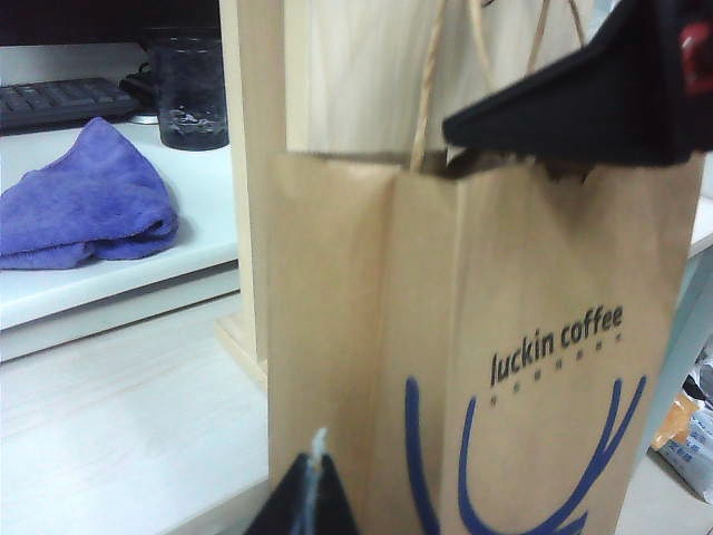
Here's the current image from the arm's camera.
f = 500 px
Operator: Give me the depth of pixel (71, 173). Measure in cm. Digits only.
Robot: 37.2
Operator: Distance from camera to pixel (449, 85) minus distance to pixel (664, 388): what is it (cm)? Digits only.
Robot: -60.0
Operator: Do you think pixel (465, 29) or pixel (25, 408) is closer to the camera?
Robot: pixel (465, 29)
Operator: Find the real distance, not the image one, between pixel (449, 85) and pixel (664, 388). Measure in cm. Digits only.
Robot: 80.3
